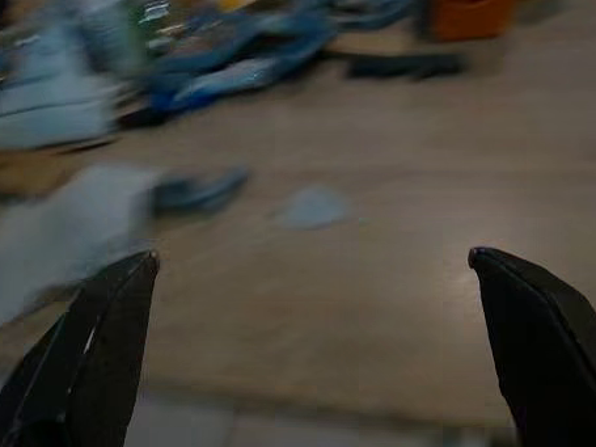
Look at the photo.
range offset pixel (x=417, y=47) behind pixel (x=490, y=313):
27.2 cm
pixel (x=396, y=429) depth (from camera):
16.9 cm
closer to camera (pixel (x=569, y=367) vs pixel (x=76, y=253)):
Pixel (x=569, y=367)
